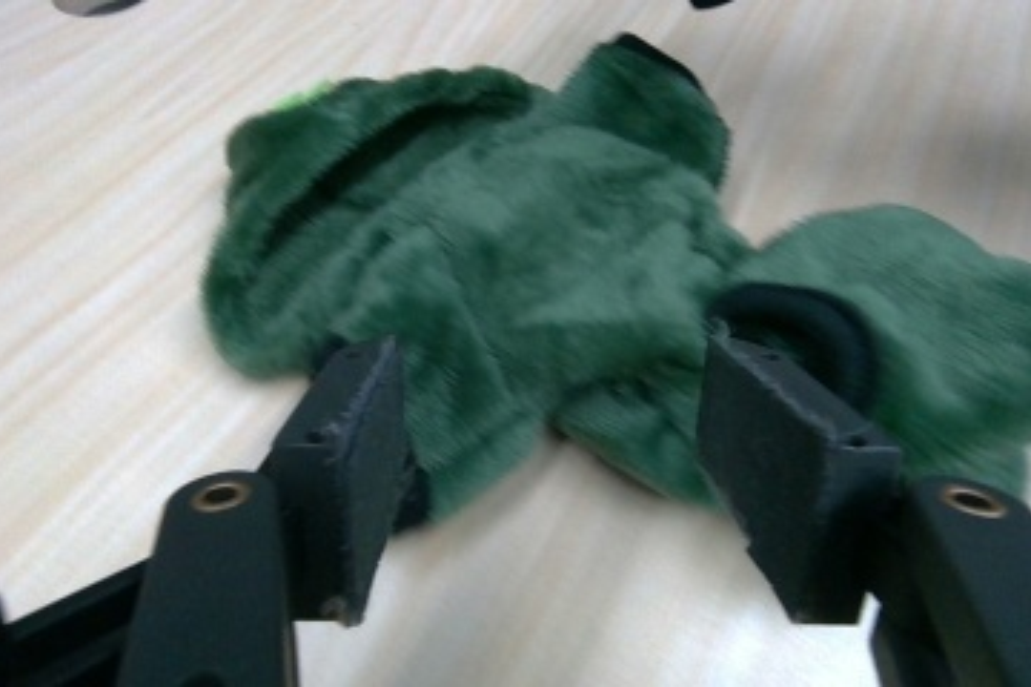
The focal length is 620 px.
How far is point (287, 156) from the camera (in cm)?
19.0
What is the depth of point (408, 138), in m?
0.233
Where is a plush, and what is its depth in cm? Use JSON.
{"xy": [473, 213], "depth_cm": 17.4}
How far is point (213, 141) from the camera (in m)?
0.254
